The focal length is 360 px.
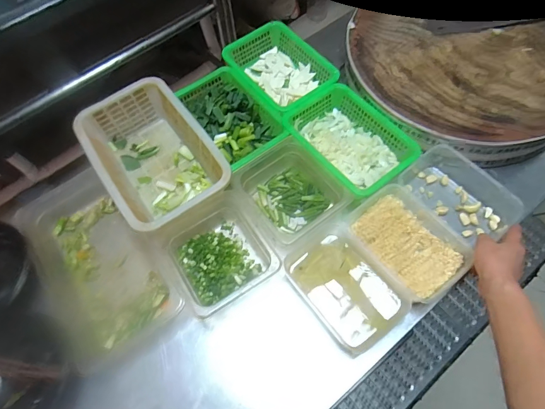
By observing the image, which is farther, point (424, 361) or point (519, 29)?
point (424, 361)

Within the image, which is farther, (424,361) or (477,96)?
(424,361)

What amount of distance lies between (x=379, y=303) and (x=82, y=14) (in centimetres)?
93.4

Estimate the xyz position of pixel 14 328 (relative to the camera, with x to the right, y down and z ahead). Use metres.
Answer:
(-0.390, 0.188, 0.542)

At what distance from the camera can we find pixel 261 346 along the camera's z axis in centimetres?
55.1

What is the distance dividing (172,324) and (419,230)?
1.408ft

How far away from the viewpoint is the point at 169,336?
555 mm

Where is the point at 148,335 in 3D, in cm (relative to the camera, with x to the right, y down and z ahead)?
(-19.2, 20.3, 55.5)

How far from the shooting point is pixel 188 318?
0.560 metres

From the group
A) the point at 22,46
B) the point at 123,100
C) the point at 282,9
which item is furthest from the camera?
the point at 282,9

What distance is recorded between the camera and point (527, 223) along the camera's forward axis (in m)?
1.407

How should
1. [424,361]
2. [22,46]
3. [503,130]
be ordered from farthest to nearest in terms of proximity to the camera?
[424,361], [22,46], [503,130]

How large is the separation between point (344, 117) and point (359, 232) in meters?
0.236

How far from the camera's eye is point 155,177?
68.2cm

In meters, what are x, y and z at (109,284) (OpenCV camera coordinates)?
(-0.274, 0.134, 0.602)

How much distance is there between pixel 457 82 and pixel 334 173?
0.904 ft

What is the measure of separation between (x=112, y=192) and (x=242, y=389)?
0.358 metres

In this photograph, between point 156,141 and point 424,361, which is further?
point 424,361

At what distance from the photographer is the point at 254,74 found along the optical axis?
2.547 ft

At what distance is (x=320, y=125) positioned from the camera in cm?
70.8

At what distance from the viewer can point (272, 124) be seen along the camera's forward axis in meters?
0.650

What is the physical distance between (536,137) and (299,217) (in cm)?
41.8

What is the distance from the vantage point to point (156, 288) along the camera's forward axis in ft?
1.927
